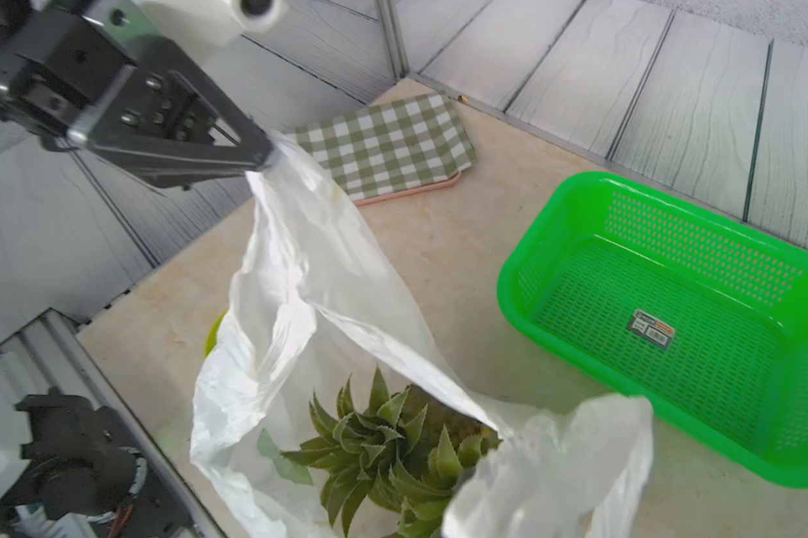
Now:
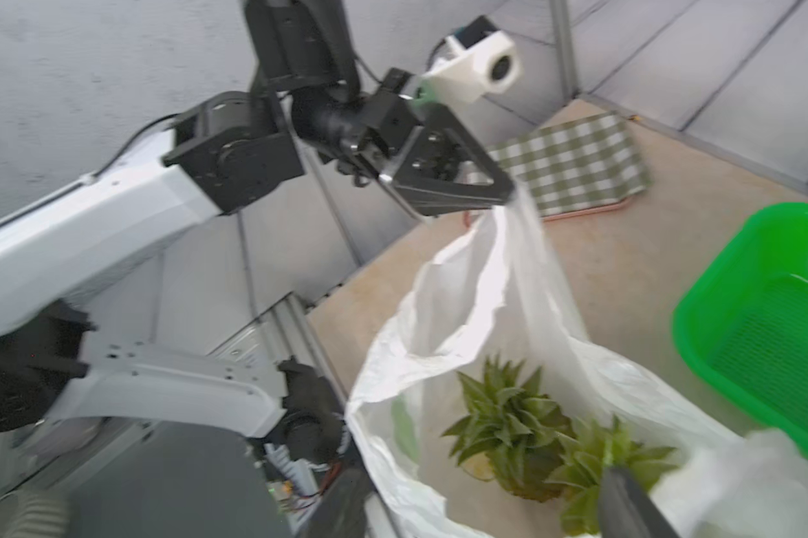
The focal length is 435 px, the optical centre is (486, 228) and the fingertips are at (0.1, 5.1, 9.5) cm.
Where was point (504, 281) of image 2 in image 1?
[297, 262]
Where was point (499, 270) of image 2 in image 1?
[287, 249]
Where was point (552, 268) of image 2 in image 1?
[359, 243]
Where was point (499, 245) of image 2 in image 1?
[272, 220]
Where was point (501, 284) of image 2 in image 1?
[295, 266]
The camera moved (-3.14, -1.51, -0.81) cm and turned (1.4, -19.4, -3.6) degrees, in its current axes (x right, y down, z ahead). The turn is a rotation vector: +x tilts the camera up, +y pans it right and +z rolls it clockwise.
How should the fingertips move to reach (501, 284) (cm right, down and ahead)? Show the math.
In image 1: (295, 266)
Lens distortion: small
Corrected for the turn = (295, 266) rotated by (-1.4, 19.4, 3.6) degrees = (451, 267)
Disparity in x = 451 - 501 = -50 px
Pixels from centre = 451 - 486 = -35 px
Depth = (focal length * move right - pixels from centre * move ahead) / disparity = (435 * (-3.14) - (-35) * (-0.81)) / (-50) = (-1365.9 - 28.35) / (-50) = -1394.25 / (-50) = 27.9 cm
Right of the camera ≈ 1.0 cm
Down from the camera ≈ 3.3 cm
Offset = (right, down, depth) - fingertips = (1.0, 3.3, 27.9) - (0.1, 5.1, 9.5) = (0.9, -1.8, 18.4) cm
If I closed now, would that point be between the fingertips? no
